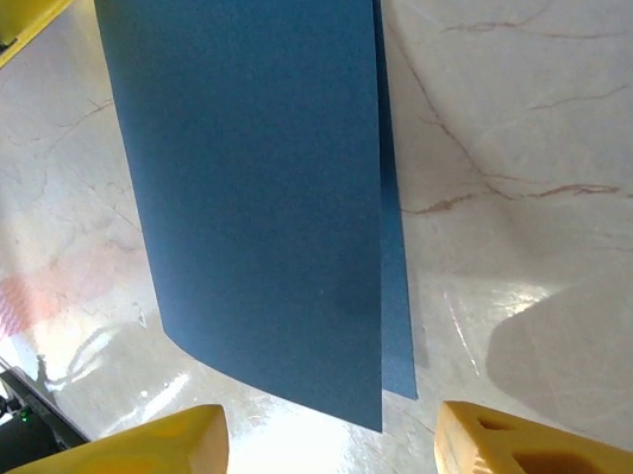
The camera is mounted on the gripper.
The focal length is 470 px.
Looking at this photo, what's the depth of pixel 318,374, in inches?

5.3 in

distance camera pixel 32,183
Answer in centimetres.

23.0 cm

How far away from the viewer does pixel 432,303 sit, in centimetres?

10.0 cm

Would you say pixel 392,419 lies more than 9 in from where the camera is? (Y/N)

N

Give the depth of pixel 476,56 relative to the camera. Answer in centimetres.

7.6 cm

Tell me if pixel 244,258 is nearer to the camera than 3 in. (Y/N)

N

